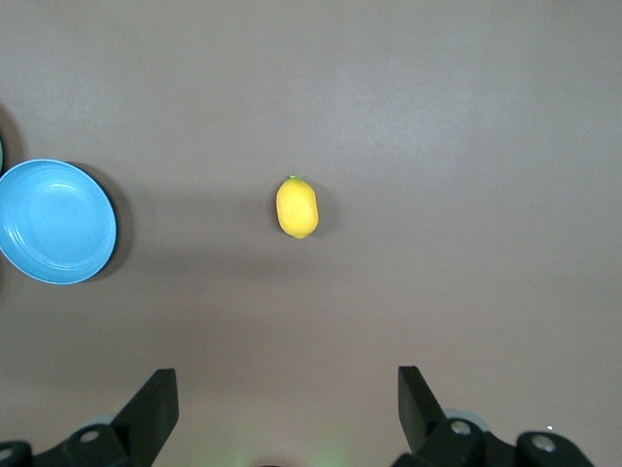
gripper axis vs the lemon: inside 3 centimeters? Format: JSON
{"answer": false}
